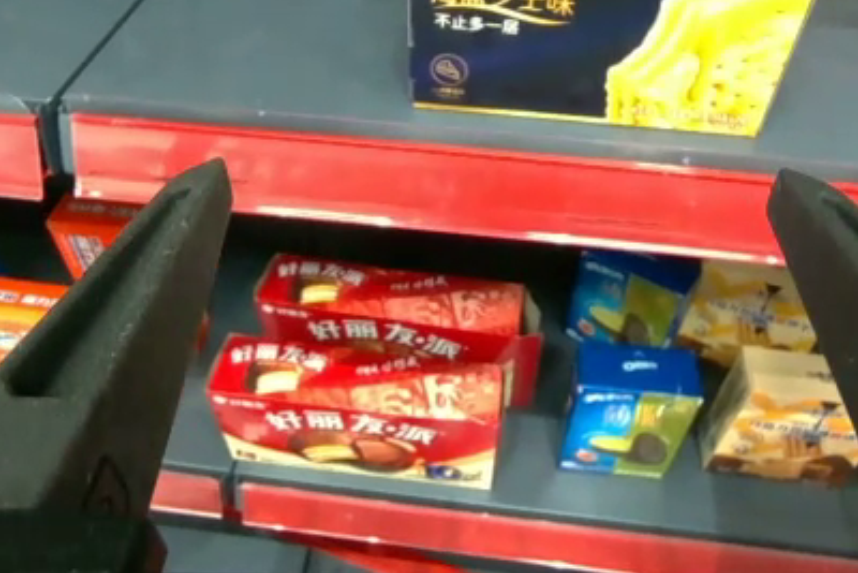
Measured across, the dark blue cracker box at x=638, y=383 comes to 8.2cm.
